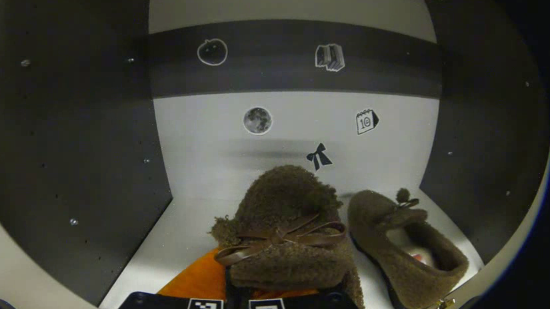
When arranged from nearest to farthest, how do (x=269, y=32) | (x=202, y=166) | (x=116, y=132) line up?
(x=116, y=132) < (x=269, y=32) < (x=202, y=166)

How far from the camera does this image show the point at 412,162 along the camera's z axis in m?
0.33

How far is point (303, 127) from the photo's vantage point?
0.943 feet

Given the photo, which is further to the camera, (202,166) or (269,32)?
(202,166)

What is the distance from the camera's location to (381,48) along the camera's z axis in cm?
24.7

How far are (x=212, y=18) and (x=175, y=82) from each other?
11.0 centimetres

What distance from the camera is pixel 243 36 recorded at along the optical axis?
0.755ft

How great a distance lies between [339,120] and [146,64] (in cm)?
27.9

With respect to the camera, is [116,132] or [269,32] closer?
[116,132]

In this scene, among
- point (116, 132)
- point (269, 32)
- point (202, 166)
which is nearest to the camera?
point (116, 132)

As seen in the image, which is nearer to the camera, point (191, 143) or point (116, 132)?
point (116, 132)

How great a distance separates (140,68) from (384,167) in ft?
1.31

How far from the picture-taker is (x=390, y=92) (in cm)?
27.6

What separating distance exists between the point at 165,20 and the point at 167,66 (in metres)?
0.08

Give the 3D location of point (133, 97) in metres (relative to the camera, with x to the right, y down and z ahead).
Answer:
(-0.163, -0.076, 0.199)

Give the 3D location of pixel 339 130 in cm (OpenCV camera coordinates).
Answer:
(9.3, -3.8, 29.3)

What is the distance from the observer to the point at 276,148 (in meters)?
0.30

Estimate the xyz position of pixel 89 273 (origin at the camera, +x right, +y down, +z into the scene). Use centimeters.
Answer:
(-16.6, 13.3, 11.1)

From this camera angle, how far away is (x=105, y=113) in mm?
153

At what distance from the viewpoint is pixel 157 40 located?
216 millimetres

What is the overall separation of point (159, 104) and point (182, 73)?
0.06 meters

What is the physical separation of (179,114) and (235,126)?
8.0cm

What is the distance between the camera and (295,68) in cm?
25.4
